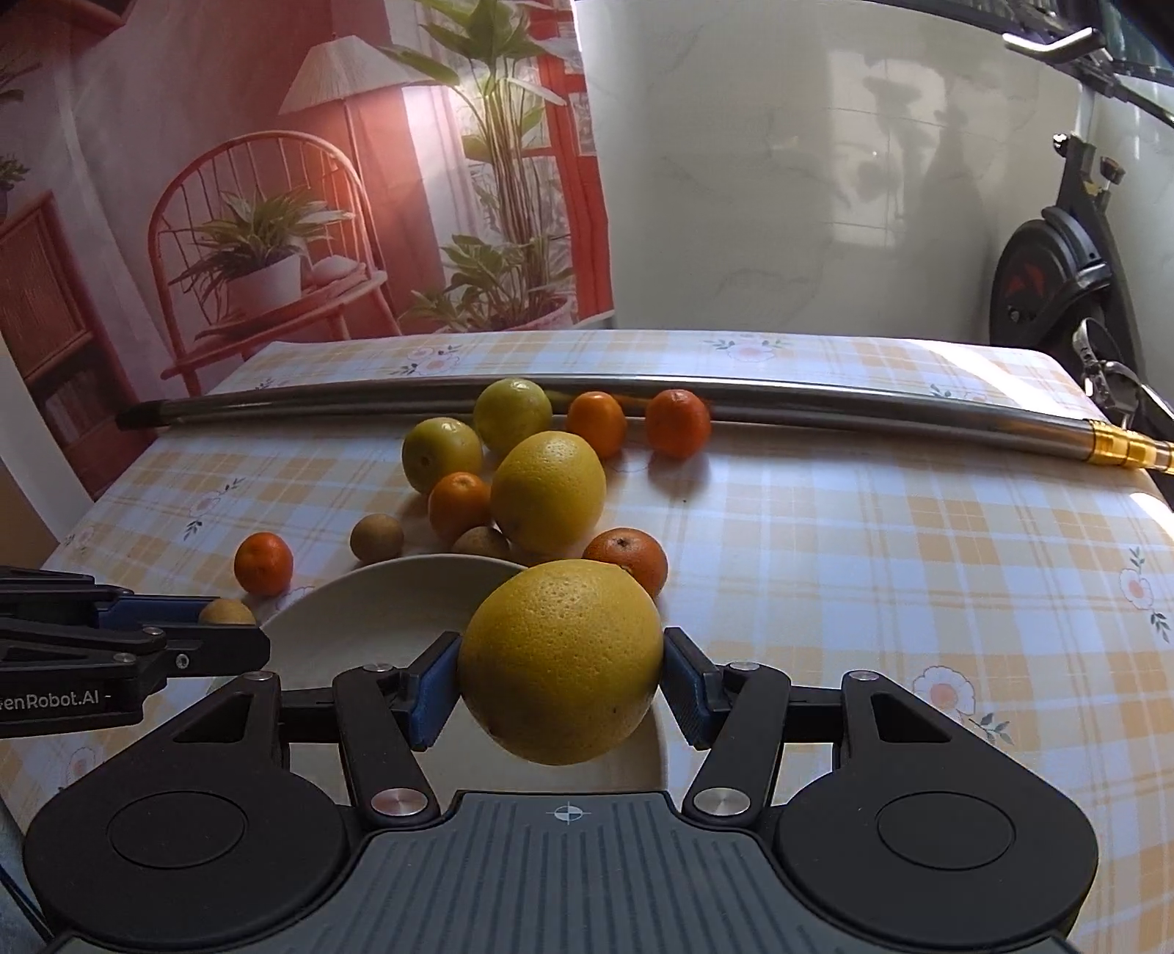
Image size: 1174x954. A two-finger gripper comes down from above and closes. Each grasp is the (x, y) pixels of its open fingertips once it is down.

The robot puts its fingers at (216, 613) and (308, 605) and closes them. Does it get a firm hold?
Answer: No

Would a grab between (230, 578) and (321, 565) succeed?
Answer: Yes

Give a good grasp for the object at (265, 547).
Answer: [[234, 605], [309, 548]]

